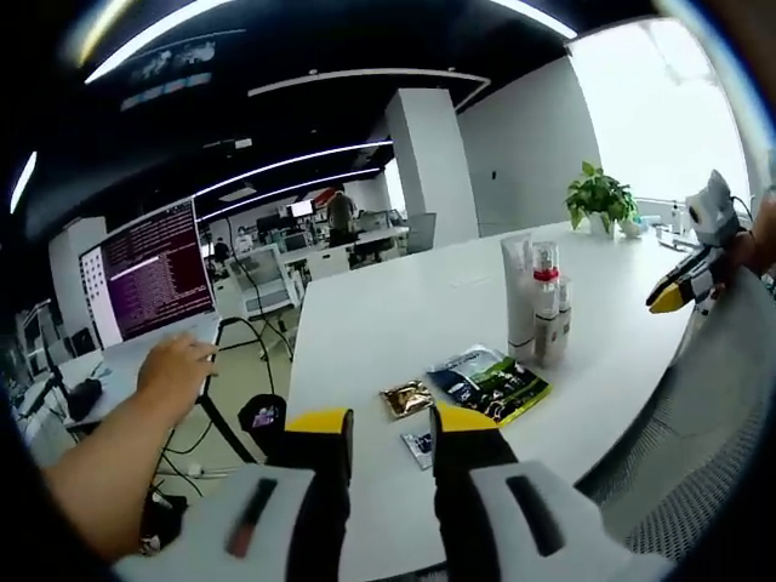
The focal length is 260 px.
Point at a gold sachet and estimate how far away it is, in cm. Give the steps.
Position in the image: (405, 398)
Endpoints: (386, 406), (429, 391)
Size in pixels = sqrt((429 - 386)^2 + (406 - 391)^2) = 46 px
Physical size ≈ 6.1 cm
Distance = focal length * physical size / size in pixels = 260 * 6.1 / 46 = 34.5 cm
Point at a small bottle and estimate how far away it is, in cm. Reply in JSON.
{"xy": [563, 323], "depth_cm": 29.5}
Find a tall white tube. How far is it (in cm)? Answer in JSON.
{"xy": [519, 285], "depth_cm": 30.1}
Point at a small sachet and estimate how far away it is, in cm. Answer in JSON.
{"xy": [420, 445], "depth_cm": 24.8}
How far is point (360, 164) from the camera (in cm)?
519.7
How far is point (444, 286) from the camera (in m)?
0.735
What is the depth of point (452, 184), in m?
3.006
